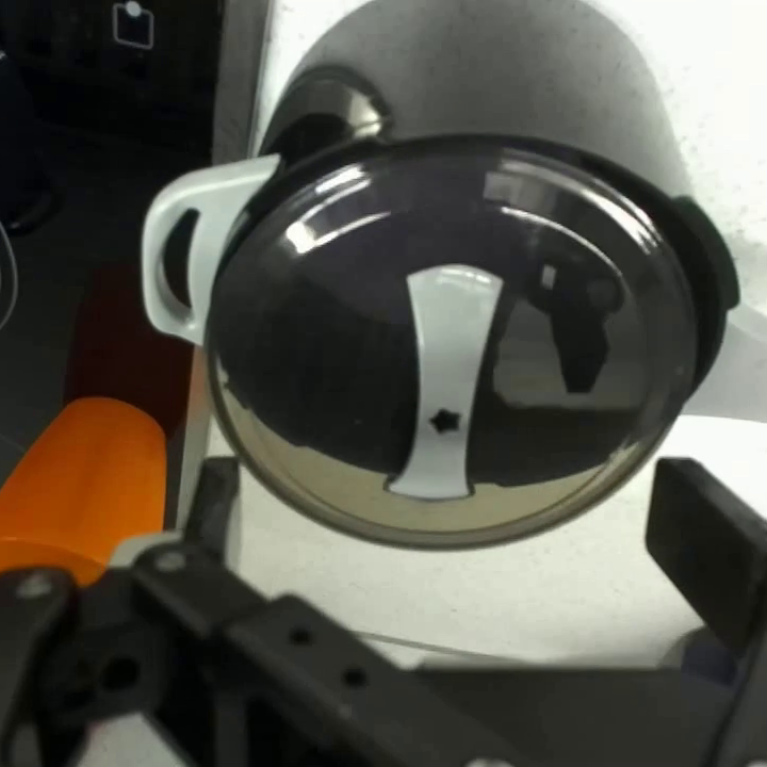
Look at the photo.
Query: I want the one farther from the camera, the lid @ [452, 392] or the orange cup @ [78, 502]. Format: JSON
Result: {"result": "orange cup"}
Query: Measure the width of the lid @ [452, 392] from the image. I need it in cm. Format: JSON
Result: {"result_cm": 10.6}
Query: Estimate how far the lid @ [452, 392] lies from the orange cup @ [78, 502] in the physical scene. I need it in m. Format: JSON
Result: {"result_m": 0.181}
